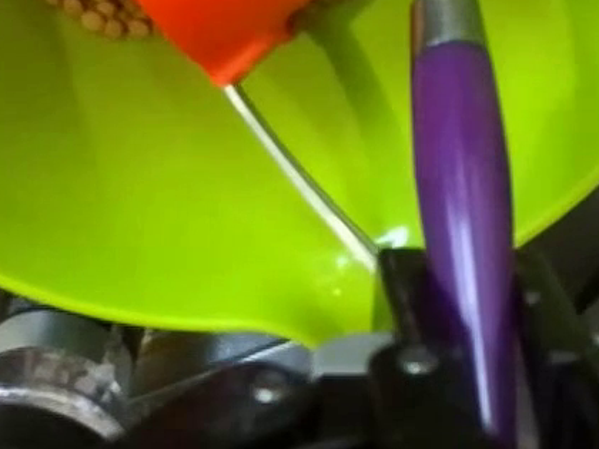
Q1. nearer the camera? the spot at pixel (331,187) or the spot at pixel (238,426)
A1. the spot at pixel (238,426)

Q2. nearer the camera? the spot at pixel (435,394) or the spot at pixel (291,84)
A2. the spot at pixel (435,394)

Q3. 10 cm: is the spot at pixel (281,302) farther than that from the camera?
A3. yes

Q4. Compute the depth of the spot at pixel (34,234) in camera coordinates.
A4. 23.0 cm

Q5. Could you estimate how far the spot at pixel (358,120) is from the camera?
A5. 25.5 cm

